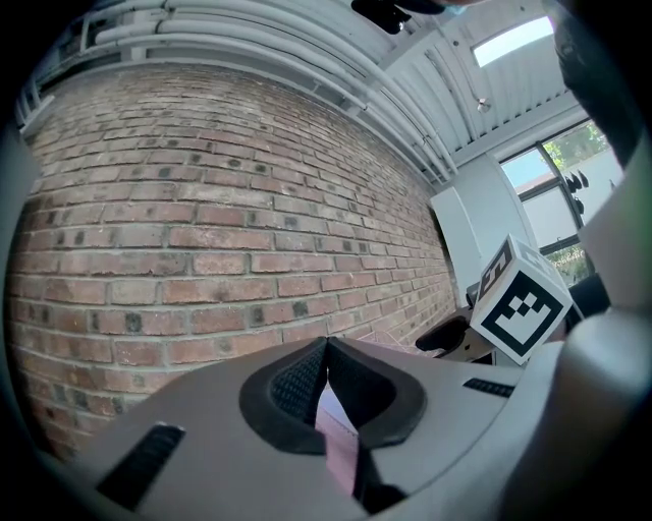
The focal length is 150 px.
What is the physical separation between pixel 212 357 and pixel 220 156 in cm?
51.2

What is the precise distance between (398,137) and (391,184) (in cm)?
81.7

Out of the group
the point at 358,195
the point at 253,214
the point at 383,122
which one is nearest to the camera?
the point at 253,214

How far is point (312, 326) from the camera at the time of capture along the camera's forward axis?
1.214 feet

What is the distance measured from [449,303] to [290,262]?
1350 millimetres

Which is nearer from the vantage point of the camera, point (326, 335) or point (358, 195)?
point (326, 335)

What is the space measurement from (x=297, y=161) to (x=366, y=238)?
39.4cm

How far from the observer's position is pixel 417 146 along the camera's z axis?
1358mm

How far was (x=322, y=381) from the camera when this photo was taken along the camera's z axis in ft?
0.303

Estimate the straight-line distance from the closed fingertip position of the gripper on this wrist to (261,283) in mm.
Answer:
268

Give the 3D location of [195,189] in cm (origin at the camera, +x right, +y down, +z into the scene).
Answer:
(-31.8, -17.5, 28.6)

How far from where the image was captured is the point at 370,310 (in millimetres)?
501

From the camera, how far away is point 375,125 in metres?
1.137

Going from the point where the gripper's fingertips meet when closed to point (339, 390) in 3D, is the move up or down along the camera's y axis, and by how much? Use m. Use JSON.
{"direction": "down", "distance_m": 0.033}

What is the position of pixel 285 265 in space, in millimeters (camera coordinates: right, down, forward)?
(-101, 9, 375)

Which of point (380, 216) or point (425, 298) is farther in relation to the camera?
point (425, 298)

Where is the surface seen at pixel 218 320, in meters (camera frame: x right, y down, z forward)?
(-0.215, 0.117, 0.260)

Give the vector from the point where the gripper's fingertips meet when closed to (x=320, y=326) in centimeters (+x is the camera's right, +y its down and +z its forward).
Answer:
(-2.3, 11.6, 27.3)

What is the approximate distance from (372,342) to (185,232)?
59.9 cm

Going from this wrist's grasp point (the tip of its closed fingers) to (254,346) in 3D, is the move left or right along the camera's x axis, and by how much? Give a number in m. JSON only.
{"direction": "left", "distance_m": 0.160}

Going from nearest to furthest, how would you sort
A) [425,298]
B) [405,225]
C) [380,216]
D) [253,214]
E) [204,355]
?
[204,355], [253,214], [380,216], [425,298], [405,225]

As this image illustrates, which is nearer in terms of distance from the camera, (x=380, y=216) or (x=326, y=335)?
(x=326, y=335)

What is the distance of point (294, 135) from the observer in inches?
21.26

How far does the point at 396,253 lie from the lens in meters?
0.705

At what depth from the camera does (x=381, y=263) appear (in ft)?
2.002

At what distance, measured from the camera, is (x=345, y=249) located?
1.676ft

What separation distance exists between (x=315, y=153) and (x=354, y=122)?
0.877 metres
